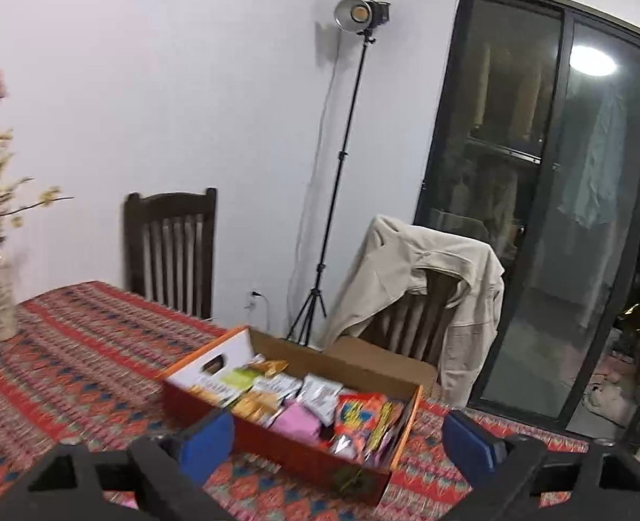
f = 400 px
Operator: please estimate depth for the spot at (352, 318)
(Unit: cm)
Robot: 133.3
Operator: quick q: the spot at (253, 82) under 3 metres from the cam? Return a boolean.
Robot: True
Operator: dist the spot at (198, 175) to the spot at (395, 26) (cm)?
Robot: 125.6
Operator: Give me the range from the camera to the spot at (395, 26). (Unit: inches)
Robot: 67.5
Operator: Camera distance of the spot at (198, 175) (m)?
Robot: 1.248
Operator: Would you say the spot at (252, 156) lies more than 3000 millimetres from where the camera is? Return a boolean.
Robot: False
